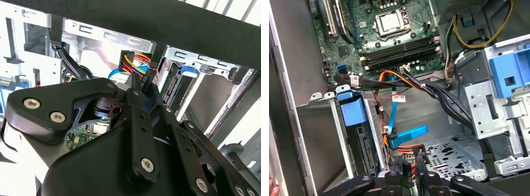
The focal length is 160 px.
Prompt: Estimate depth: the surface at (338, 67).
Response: roughly 32.6 cm

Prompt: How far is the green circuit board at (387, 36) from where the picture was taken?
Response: roughly 32.9 cm

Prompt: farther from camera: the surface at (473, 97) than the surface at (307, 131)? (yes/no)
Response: no

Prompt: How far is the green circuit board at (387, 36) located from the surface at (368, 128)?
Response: roughly 20.9 cm

